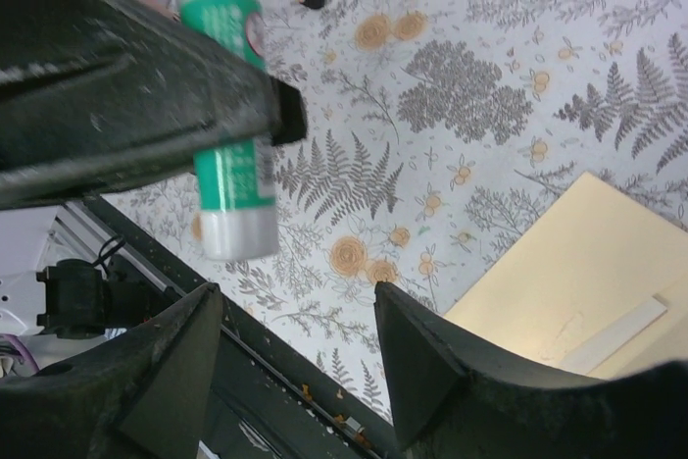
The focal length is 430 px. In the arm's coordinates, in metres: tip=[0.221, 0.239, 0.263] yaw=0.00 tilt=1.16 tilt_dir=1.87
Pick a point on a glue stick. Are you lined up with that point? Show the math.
Glue stick: at (238, 211)
Where the gripper would land if it went straight down: (468, 309)
Gap right in the image ~ 0.020 m (as if seen from straight overhead; perspective puts the point's pixel left of the landing spot)
Gap up in the image ~ 0.015 m
Image right, in the arm's axes = (cos(yaw), sin(yaw)) = (cos(0.00), sin(0.00)) = (1.000, 0.000)
Image up, in the arm's axes = (-sin(yaw), cos(yaw)) = (0.000, 1.000)
Move = gap right * image right + gap up * image up = 0.020 * (1.000, 0.000) + 0.015 * (0.000, 1.000) = (0.020, 0.015) m
Goal = tip + move = (0.221, 0.239) + (0.020, 0.015) = (0.241, 0.254) m
Length of the move = sqrt(0.020**2 + 0.015**2) = 0.025 m
Lined up (within 0.02 m)? 0.025 >= 0.02, so no
